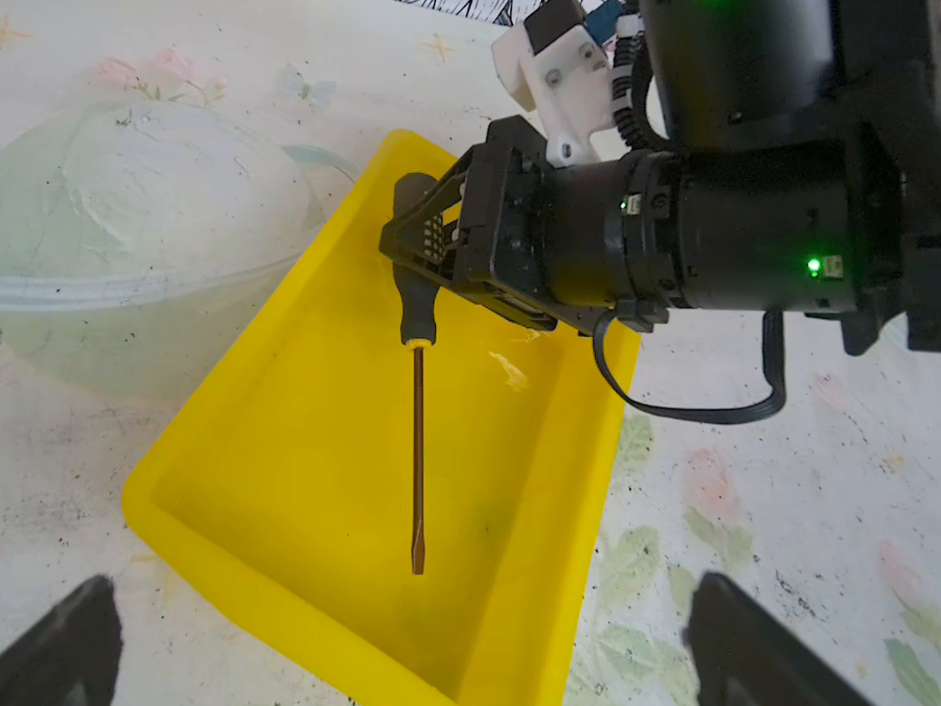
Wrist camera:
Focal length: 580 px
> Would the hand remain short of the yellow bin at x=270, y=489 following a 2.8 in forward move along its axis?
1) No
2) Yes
2)
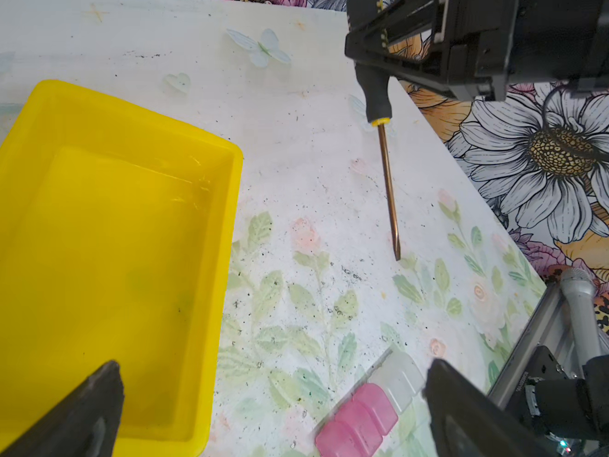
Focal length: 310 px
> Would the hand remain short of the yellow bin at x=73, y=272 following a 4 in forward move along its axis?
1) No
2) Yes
2)
